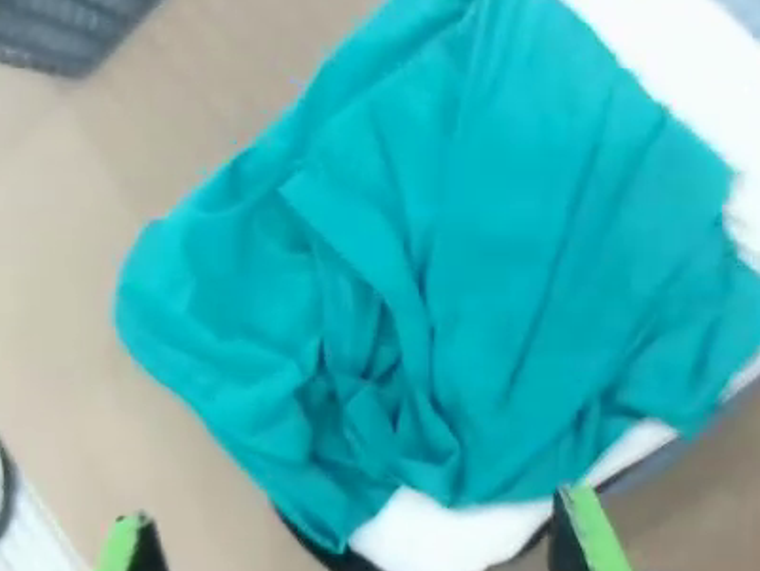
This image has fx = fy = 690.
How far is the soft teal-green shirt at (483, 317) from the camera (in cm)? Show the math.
Physical size ≈ 18.3 cm
Opposite edges: (290, 110), (604, 448)
Size in the image = √((604 - 290)² + (448 - 110)²) = 461 px
Distance = focal length · physical size / size in the image = 690 · 18.3 / 461 = 27.4 cm
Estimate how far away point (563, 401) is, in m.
0.255
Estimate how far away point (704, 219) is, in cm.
23.5
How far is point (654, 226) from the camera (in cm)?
23.4
